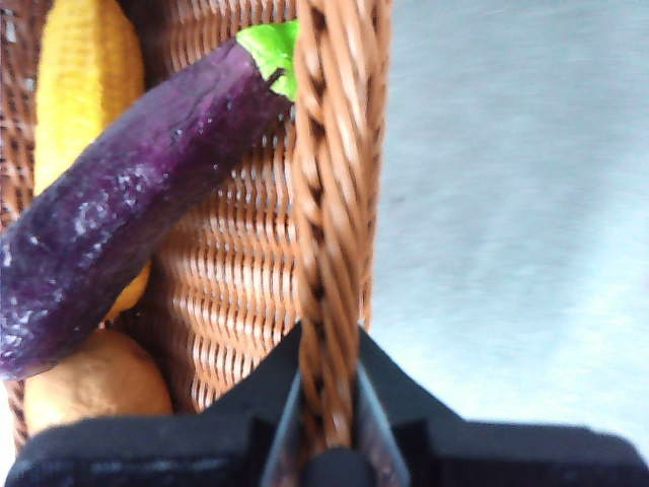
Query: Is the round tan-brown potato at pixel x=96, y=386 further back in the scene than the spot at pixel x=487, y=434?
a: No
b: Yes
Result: b: Yes
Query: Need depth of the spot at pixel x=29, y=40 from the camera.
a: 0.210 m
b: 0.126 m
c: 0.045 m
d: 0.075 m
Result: a: 0.210 m
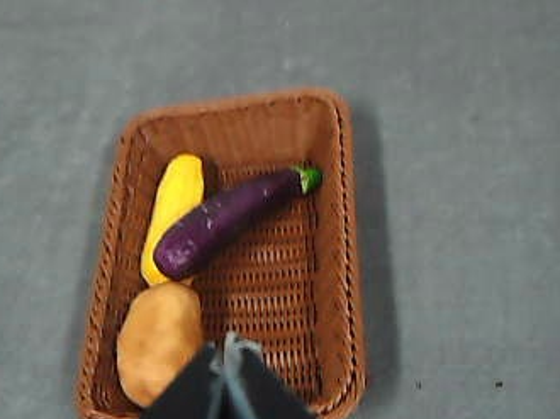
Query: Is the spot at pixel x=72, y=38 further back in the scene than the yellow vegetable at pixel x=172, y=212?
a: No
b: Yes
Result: b: Yes
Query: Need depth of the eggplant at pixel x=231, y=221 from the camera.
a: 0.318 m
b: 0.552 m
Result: b: 0.552 m
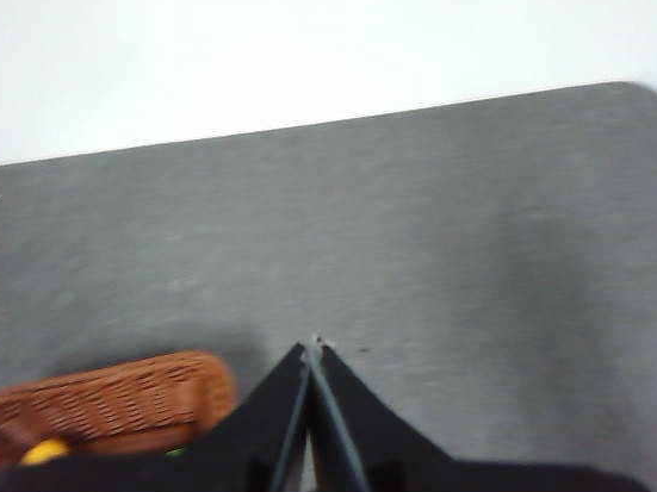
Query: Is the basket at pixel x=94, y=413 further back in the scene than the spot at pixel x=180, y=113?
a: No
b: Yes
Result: a: No
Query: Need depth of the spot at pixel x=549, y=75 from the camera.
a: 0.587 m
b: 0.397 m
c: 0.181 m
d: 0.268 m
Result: a: 0.587 m
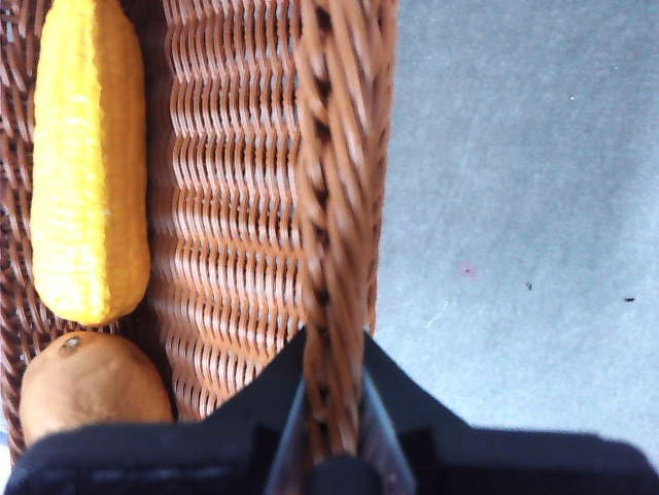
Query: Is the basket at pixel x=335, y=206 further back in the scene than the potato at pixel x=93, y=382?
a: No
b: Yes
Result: a: No
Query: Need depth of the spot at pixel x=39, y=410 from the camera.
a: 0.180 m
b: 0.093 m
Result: a: 0.180 m
